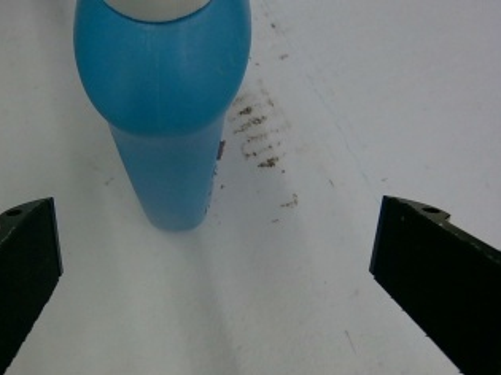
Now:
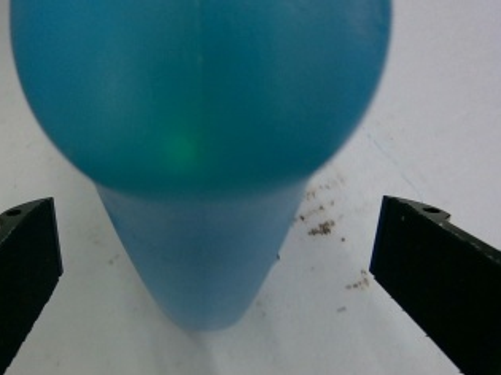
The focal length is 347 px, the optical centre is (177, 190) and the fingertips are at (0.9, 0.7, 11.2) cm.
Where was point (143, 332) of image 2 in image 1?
[131, 233]
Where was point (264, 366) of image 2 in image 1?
[217, 257]
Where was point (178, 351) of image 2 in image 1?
[157, 246]
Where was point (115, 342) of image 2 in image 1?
[110, 239]
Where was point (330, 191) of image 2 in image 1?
[278, 134]
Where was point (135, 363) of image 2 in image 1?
[125, 253]
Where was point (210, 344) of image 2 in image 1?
[179, 241]
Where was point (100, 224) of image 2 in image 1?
[100, 154]
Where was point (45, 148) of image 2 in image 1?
[52, 91]
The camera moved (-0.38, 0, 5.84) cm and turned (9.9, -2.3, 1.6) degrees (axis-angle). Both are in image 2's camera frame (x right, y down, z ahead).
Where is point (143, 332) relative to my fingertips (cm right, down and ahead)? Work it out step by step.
In image 1: (131, 233)
Lens distortion: small
With the camera's turn undone = (131, 233) rotated by (-9.9, 2.3, -1.6) degrees = (146, 297)
Shift in y = 297 - 332 = -35 px
Pixels from centre = 297 - 190 = 107 px
Depth = (focal length × move down - pixels from centre × move ahead) / shift = (347 × 0 - 107 × 5.84) / (-35) = (0 - 624.88) / (-35) = -624.88 / (-35) = 17.9 cm
Right of the camera = (x - centre x) × depth / focal length = (143 - 177) × 17.9 / 347 = -1.8 cm
Down from the camera = (y - centre y) × depth / focal length = (332 - 190) × 17.9 / 347 = 7.3 cm
Offset = (right, down, depth) - fingertips = (-1.8, 7.3, 17.9) - (0.9, 0.7, 11.2) = (-2.7, 6.6, 6.7) cm
If I closed now, would that point be between the fingertips? no
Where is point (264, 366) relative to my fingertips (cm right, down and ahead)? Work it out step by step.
In image 1: (217, 257)
Lens distortion: small
With the camera's turn undone = (217, 257) rotated by (-9.9, 2.3, -1.6) degrees = (236, 321)
Shift in y = 321 - 366 = -45 px
Pixels from centre = 321 - 190 = 131 px
Depth = (focal length × move down - pixels from centre × move ahead) / shift = (347 × 0 - 131 × 5.84) / (-45) = (0 - 765.04) / (-45) = -765.04 / (-45) = 17.0 cm
Right of the camera = (x - centre x) × depth / focal length = (264 - 177) × 17.0 / 347 = 4.3 cm
Down from the camera = (y - centre y) × depth / focal length = (366 - 190) × 17.0 / 347 = 8.6 cm
Offset = (right, down, depth) - fingertips = (4.3, 8.6, 17.0) - (0.9, 0.7, 11.2) = (3.4, 7.9, 5.8) cm
If I closed now, would that point be between the fingertips? no
